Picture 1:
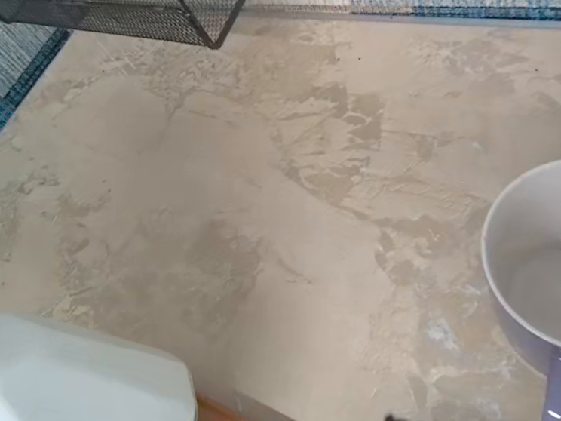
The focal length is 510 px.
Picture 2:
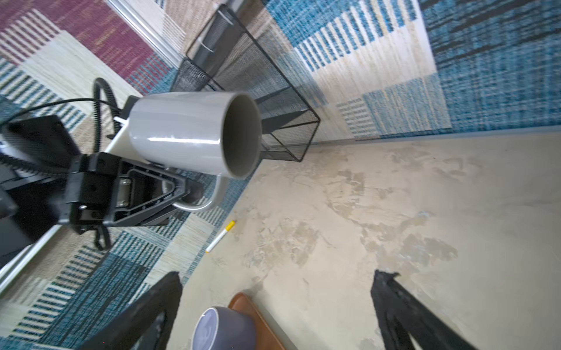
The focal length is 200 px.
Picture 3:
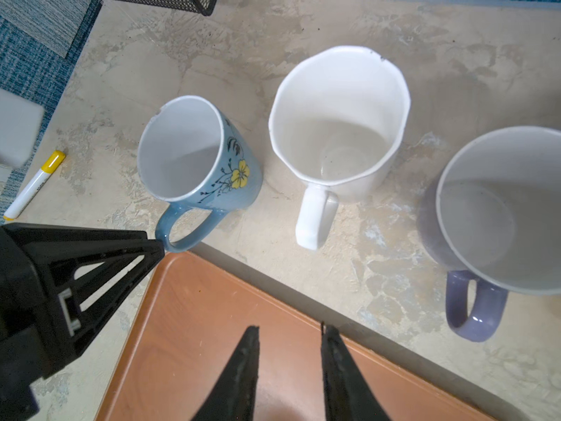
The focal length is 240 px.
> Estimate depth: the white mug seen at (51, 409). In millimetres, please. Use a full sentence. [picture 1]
The z-distance from the camera to the white mug seen at (51, 409) is 213 mm.
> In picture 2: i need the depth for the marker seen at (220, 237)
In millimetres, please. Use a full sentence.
Relative to the camera, the marker seen at (220, 237) sits at a depth of 669 mm.
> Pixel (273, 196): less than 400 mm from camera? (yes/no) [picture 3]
yes
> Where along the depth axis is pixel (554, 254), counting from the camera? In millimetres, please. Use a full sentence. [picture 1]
Pixel (554, 254) has a depth from the camera of 308 mm.
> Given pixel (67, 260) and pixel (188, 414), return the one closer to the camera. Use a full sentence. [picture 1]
For pixel (67, 260) versus pixel (188, 414), closer to the camera is pixel (188, 414).
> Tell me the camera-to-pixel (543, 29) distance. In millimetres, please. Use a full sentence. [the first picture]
Looking through the camera, pixel (543, 29) is about 386 mm away.
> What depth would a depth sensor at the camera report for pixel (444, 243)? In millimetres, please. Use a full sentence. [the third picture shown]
From where the picture was taken, pixel (444, 243) is about 138 mm away.
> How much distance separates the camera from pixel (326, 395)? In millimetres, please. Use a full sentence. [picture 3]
The estimated depth of pixel (326, 395) from the camera is 85 mm.
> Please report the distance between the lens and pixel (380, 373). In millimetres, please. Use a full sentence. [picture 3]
In camera coordinates, pixel (380, 373) has a depth of 204 mm.
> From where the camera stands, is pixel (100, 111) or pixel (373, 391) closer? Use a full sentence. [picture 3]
Weighing pixel (100, 111) against pixel (373, 391) for camera distance, the nearer is pixel (373, 391).
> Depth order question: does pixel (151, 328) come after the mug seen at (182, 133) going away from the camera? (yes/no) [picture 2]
no
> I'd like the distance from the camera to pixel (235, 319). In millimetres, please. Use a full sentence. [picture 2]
Pixel (235, 319) appears at a camera distance of 368 mm.
